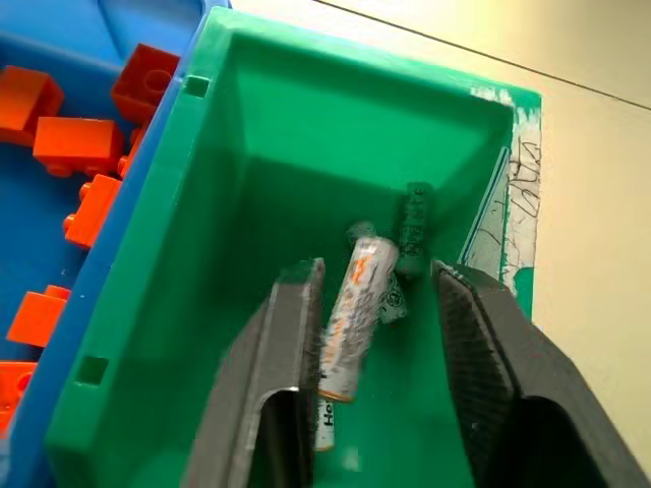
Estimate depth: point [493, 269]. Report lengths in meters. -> The depth is 0.126 m.
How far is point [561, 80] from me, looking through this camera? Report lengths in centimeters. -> Close to 26.3 cm.
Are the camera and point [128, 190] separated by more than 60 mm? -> Yes
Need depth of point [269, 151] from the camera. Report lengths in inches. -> 7.5 in.
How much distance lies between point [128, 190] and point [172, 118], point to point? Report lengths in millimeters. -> The distance is about 25 mm.
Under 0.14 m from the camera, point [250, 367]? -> Yes
